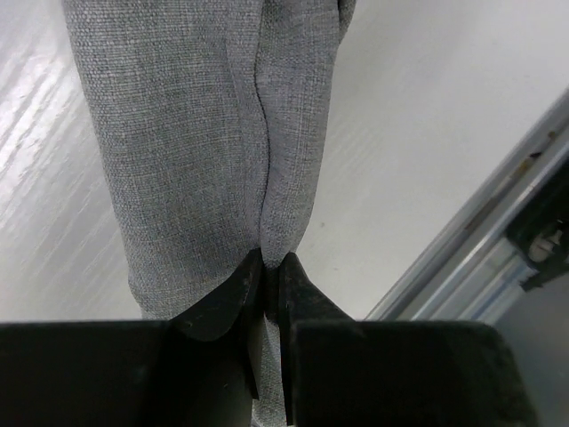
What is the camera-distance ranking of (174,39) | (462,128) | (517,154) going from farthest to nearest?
(517,154) > (462,128) > (174,39)

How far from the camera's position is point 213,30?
11.0cm

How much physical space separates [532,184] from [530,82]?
3.00 inches

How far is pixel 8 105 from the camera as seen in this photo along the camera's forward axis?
0.369ft

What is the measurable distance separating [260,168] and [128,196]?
47 millimetres

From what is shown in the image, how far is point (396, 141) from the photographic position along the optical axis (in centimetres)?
17.5

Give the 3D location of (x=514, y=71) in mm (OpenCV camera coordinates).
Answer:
(121, -78, 184)

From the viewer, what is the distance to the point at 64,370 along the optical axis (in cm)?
3.1

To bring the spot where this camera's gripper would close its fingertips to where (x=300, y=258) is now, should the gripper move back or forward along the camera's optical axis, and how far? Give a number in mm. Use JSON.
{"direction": "forward", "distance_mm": 37}

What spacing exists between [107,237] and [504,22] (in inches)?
8.24

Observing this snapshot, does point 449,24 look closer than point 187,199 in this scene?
No

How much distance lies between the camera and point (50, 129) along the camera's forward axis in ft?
0.392

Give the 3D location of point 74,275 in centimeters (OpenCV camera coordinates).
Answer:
(-9.0, 2.4, 14.5)

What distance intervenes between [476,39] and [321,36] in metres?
0.106

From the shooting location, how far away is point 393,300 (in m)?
0.233

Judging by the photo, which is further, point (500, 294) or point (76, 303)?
point (500, 294)

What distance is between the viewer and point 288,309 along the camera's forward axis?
0.271ft

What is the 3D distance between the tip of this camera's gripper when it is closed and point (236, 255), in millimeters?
16

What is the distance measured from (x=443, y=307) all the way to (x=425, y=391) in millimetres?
257

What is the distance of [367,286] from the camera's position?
0.216 m

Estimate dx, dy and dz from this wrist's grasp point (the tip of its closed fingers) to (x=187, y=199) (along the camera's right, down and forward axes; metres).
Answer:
(-0.032, -0.023, -0.017)

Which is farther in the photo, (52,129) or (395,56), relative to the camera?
(395,56)

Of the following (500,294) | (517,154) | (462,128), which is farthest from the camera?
(500,294)

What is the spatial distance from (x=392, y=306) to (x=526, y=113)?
14.4cm

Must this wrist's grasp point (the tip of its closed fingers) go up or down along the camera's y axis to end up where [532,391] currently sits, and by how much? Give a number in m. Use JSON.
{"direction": "down", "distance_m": 0.170}

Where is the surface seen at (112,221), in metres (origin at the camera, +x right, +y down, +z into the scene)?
(-0.071, 0.001, 0.141)

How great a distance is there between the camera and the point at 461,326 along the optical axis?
33 millimetres
